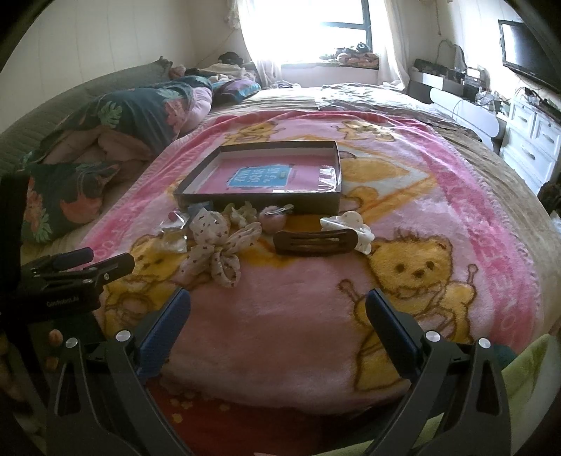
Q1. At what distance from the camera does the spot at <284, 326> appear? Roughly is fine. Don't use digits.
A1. Twenty-one centimetres.

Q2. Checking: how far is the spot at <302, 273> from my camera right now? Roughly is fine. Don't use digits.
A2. Twenty-five centimetres.

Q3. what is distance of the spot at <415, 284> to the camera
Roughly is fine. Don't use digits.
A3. Twenty-two centimetres.

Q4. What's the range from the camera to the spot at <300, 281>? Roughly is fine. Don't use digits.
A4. Twenty-five centimetres.

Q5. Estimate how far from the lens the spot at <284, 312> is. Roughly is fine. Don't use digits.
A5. Twenty-two centimetres.

